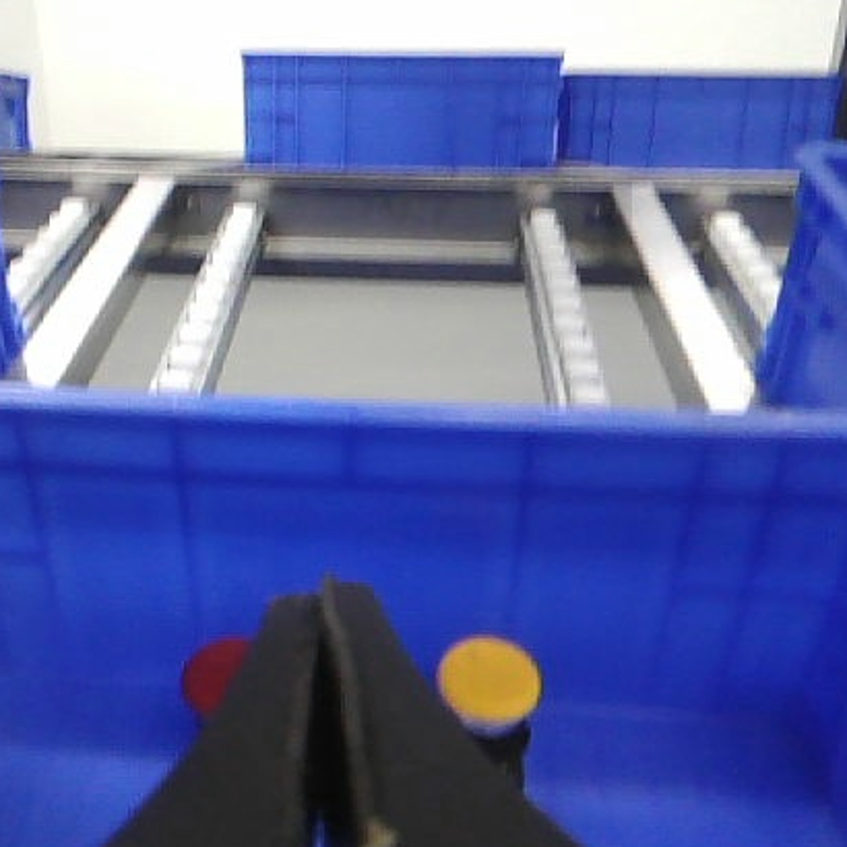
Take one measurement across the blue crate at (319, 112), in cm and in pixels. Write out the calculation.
Actual span ≈ 42.1 cm
Opposite edges: (246, 111), (556, 111)
Span in the image = 556 - 246 = 310 px
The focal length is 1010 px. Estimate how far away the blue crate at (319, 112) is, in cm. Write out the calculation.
Distance from the camera = focal length · actual span / span in the image = 1010 · 42.1 / 310 = 137.2 cm
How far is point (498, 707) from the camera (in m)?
0.376
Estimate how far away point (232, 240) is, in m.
0.980
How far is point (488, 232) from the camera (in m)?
1.053
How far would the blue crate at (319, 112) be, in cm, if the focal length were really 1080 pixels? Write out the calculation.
Distance from the camera = focal length · actual span / span in the image = 1080 · 42.1 / 310 = 146.7 cm
